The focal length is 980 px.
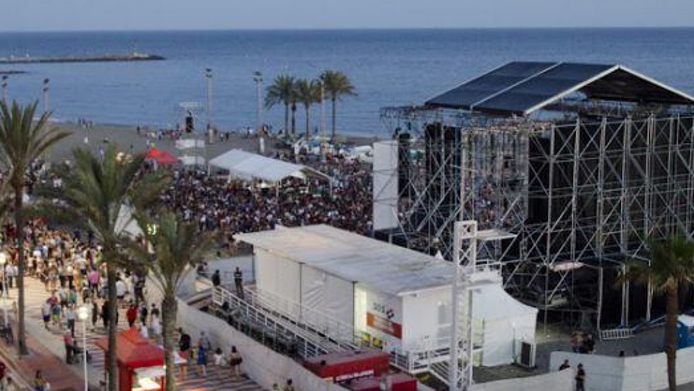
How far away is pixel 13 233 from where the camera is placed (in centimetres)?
3632

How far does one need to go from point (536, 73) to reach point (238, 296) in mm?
12771

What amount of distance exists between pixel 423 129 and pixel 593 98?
292 inches

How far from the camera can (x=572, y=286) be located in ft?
94.6

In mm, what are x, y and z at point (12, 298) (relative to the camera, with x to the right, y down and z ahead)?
(-10708, 3315, 31044)

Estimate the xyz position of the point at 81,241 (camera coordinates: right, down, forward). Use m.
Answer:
(-9.98, 1.75, 36.52)

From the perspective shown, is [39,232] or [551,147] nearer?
[551,147]

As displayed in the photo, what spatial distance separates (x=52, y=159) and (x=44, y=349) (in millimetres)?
40123

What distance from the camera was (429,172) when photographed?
1301 inches

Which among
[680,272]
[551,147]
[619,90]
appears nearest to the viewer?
[680,272]

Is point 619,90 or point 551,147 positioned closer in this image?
point 551,147

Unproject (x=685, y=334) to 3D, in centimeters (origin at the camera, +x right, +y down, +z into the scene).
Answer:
(910, 375, 2663)

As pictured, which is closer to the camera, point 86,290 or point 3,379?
point 3,379

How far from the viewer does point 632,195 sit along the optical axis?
1196 inches

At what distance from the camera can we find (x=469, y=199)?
3074 cm

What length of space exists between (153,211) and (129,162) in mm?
2644

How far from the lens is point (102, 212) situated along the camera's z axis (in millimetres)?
21067

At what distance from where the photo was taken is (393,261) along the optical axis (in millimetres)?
25861

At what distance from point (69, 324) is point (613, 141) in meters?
17.0

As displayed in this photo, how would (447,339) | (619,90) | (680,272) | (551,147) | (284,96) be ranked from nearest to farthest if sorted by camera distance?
(680,272)
(447,339)
(551,147)
(619,90)
(284,96)

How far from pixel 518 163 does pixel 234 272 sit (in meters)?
9.84

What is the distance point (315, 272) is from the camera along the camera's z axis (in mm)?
25891

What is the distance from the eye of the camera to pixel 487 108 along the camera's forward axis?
31.0 meters
